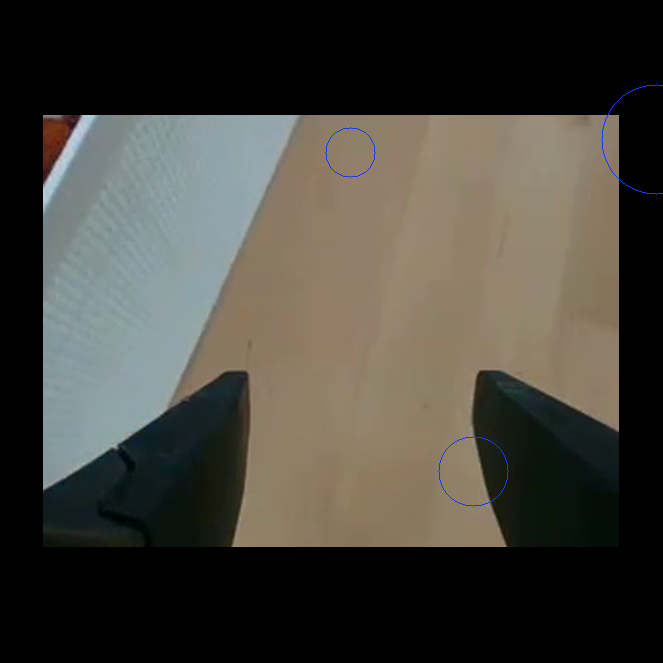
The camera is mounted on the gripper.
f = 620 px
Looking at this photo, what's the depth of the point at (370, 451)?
around 340 millimeters
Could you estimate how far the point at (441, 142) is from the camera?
around 385 millimeters
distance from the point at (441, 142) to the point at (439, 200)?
around 39 millimeters
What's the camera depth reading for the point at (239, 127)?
around 267 millimeters
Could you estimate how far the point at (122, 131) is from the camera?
around 161 millimeters
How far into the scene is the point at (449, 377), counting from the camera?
around 350 millimeters
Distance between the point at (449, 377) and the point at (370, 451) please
around 60 millimeters
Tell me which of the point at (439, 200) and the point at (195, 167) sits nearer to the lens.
the point at (195, 167)
